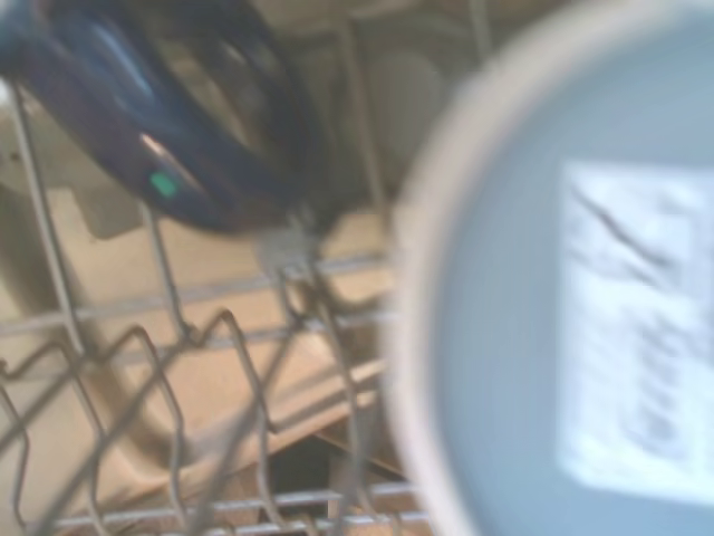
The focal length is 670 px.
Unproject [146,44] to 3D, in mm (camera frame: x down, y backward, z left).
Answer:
(-33, -98, 32)

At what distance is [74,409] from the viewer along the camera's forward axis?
355 millimetres

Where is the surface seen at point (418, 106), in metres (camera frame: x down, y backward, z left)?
(-0.045, -0.181, -0.014)

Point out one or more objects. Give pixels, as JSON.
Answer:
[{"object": "mug", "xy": [580, 324]}]

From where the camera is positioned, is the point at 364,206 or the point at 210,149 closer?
the point at 210,149

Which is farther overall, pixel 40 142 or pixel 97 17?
pixel 40 142

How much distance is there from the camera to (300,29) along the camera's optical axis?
0.17m

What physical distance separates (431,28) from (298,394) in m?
0.28

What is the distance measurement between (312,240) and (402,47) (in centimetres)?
5.6

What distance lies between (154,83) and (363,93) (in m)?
0.09

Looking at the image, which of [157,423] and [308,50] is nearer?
[308,50]

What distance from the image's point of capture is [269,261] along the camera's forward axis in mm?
184

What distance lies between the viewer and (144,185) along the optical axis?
10.3 cm

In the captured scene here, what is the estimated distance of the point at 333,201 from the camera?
0.19m

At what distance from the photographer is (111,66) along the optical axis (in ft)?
0.31

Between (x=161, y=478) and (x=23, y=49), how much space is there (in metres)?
0.33

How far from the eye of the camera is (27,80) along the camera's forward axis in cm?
9.7

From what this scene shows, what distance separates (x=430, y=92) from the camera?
0.18 meters
